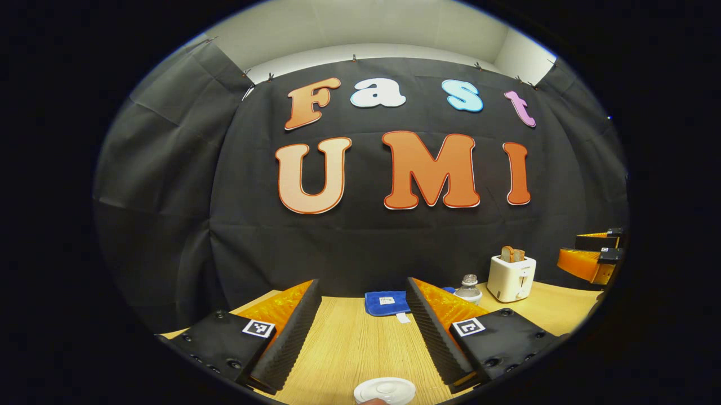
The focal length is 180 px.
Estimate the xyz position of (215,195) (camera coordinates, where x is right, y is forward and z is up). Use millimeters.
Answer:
(-635, 599, 50)

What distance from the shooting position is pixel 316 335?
1.178ft

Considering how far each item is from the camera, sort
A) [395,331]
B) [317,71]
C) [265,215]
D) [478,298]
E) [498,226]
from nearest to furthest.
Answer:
[478,298] < [395,331] < [498,226] < [265,215] < [317,71]

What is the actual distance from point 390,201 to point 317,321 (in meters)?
0.506

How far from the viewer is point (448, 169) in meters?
0.549

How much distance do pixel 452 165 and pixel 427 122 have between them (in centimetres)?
21.6

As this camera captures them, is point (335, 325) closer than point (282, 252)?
Yes

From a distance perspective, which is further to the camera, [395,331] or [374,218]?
[374,218]

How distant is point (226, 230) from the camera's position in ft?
1.957

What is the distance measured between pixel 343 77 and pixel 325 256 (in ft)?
3.156

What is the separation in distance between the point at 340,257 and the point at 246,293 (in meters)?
0.506

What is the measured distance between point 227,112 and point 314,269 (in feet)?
3.281

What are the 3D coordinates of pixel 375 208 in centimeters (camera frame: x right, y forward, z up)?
(5.0, 59.4, -1.1)

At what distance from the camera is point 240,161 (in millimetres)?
645

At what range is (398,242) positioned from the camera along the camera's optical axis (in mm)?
584

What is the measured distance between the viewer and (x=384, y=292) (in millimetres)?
590

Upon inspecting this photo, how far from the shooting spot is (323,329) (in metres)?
0.397

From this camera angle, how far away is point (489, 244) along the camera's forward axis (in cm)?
52.6

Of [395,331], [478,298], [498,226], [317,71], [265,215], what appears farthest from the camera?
[317,71]

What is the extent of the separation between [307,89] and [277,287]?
1.083 m

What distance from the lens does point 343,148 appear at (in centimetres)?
61.4

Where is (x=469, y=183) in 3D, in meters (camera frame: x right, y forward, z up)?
(0.375, 0.538, 0.086)

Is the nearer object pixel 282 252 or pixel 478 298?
pixel 478 298
